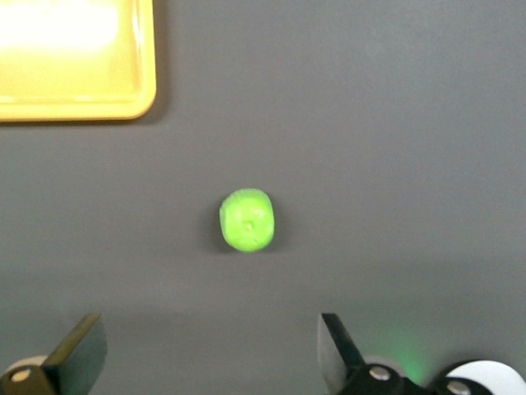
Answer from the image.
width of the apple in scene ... 0.064 meters
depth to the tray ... 0.427 meters
